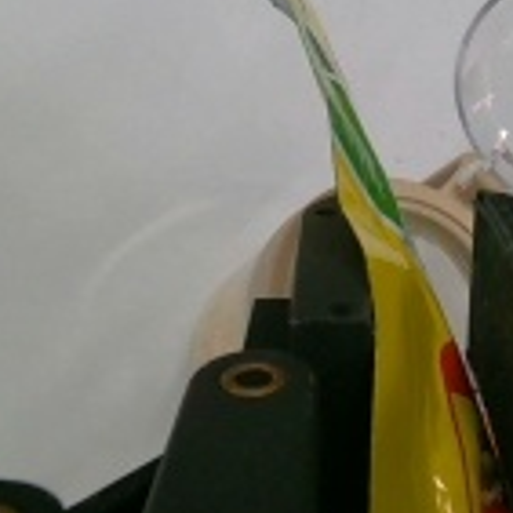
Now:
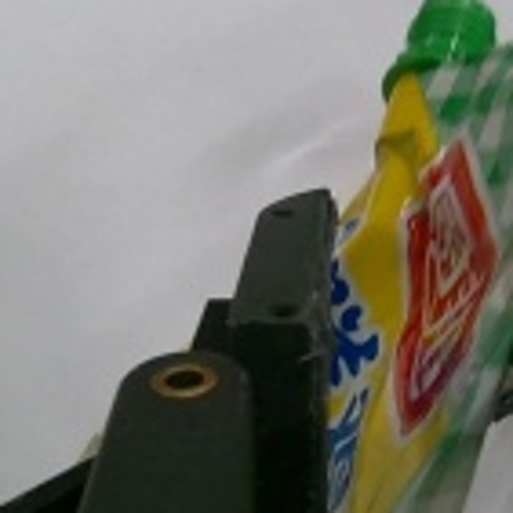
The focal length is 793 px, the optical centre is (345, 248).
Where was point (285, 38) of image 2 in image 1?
[148, 40]
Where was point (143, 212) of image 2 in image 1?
out of view
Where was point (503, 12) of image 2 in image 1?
out of view
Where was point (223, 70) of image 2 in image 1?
[47, 118]
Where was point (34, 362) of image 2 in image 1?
out of view
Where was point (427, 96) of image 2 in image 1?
moved
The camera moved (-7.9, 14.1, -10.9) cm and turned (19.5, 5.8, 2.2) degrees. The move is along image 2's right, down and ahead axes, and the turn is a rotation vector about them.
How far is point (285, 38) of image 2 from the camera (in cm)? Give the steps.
Match in image 1: (148, 40)
Lens distortion: small
With the camera's turn undone = (148, 40) rotated by (-19.5, -5.8, -2.2) degrees = (64, 322)
Parallax in y = 322 - 38 = 284 px
Pixels from centre = 322 - 248 = 74 px
Depth = (focal length * move down - pixels from centre * move ahead) / parallax = (793 * 14.1 - 74 * (-10.9)) / 284 = (11181.3 - (-806.6)) / 284 = 11987.9 / 284 = 42.2 cm
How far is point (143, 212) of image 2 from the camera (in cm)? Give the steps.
Match in image 1: out of view, so can't triangulate
Depth by eye: about 31.7 cm
